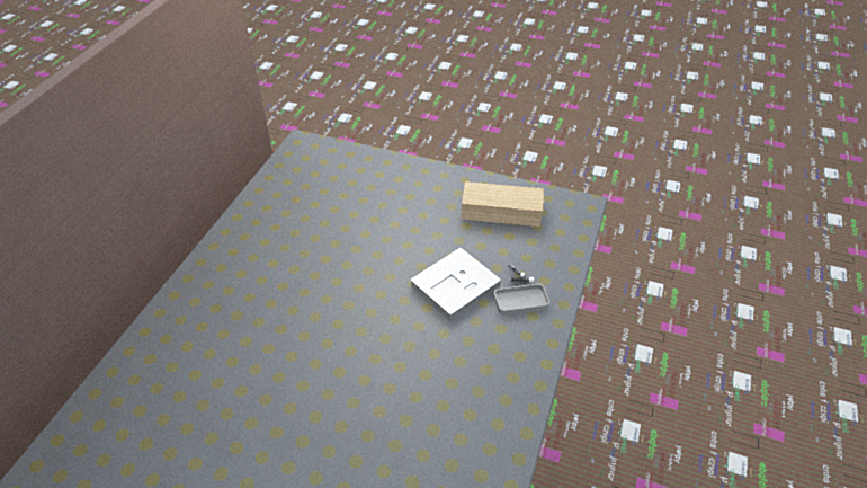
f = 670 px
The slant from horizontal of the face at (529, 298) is 0°.
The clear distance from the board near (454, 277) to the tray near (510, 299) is 0.006 meters.
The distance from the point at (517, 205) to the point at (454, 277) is 0.180 meters.
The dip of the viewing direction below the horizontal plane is 45°.
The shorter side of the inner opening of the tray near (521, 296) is 0.041 meters.
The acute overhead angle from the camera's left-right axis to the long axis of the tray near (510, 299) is 10°.
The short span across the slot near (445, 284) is 0.023 meters.
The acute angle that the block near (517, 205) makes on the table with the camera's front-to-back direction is 83°.
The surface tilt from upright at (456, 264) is 89°.
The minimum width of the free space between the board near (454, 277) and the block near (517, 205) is 0.086 meters.
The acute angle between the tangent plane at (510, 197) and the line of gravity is 90°.
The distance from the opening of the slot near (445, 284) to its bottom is 0.005 meters.
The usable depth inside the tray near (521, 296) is 0.010 meters.
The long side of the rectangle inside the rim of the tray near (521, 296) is 0.074 meters.
